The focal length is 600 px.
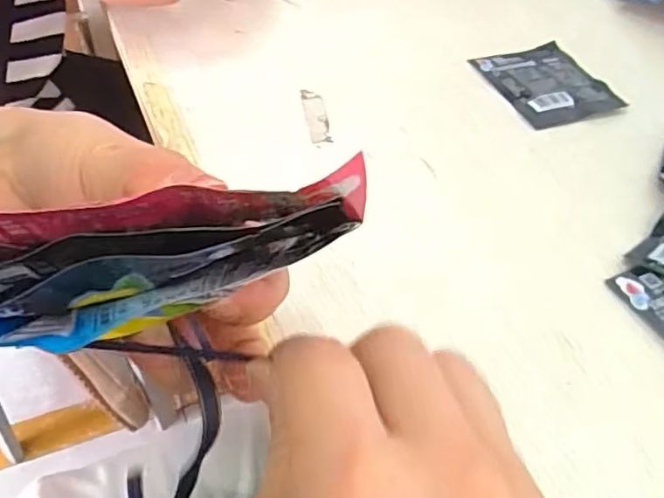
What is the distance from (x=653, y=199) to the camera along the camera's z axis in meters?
0.406

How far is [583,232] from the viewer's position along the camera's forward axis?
38.2 cm

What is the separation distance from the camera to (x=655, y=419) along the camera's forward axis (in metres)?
0.293

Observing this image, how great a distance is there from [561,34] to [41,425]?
976 millimetres

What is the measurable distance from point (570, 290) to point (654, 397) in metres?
0.073

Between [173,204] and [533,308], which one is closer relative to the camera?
[173,204]

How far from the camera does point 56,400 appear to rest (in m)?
1.073

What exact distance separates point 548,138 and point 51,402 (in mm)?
972

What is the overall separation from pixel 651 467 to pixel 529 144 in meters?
0.246

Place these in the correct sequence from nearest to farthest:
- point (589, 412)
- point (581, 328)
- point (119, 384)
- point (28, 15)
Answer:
point (589, 412) < point (581, 328) < point (28, 15) < point (119, 384)

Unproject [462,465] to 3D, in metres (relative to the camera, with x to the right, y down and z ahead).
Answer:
(0.027, 0.045, 0.125)

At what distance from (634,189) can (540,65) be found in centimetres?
15.5

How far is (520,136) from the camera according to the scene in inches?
17.79

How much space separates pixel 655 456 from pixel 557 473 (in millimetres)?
49

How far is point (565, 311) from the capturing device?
33.9 cm

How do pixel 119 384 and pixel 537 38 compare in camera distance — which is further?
pixel 119 384

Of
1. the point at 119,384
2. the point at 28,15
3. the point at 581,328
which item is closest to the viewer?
the point at 581,328

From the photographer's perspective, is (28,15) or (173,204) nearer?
(173,204)

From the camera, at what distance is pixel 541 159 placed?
0.434m

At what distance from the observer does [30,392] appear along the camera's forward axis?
3.494 feet

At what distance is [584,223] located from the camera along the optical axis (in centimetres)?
38.9

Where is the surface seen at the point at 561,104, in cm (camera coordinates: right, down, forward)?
(18.0, -11.3, 47.3)

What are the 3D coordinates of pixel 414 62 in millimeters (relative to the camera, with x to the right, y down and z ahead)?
(70, -157, 509)
